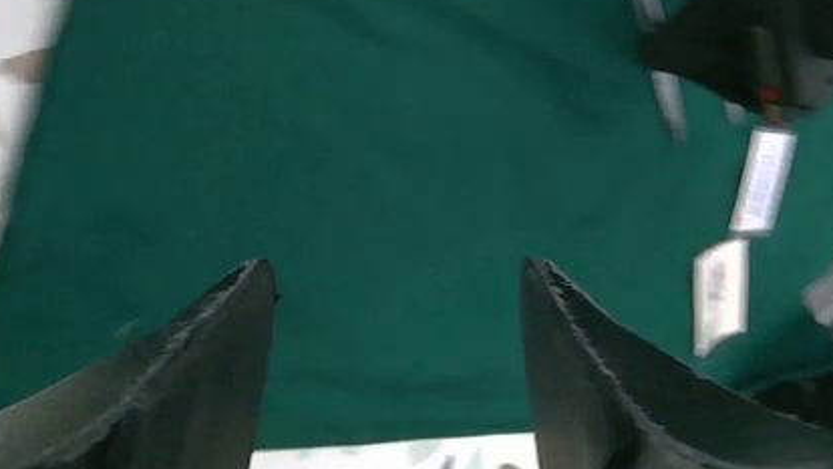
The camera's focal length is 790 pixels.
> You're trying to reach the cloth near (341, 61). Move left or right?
left
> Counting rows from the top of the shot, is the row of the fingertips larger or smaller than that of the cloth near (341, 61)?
larger
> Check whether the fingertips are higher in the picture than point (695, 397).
yes
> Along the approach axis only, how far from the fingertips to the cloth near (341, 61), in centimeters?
13.1 centimeters
